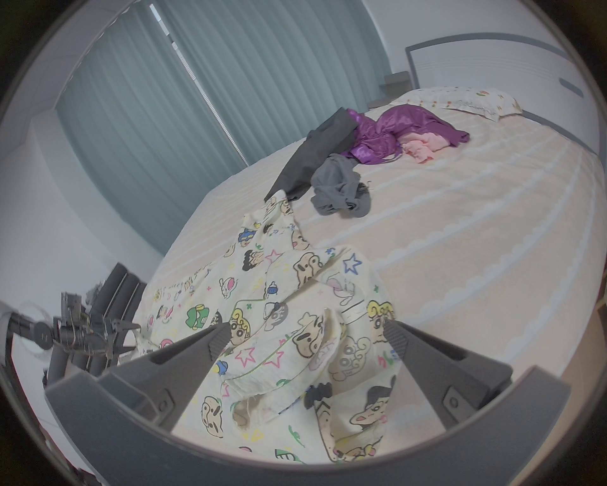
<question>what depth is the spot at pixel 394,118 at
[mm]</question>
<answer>321 mm</answer>
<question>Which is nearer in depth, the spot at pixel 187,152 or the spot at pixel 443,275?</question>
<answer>The spot at pixel 443,275</answer>
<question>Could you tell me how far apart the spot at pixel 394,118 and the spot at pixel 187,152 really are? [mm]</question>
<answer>1621 mm</answer>
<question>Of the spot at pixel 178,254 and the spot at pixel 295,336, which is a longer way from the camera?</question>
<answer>The spot at pixel 178,254</answer>
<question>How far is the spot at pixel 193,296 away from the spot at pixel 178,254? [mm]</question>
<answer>405 mm</answer>
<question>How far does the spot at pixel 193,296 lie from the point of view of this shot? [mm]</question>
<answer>265 mm</answer>
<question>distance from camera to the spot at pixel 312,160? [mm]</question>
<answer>362 mm</answer>
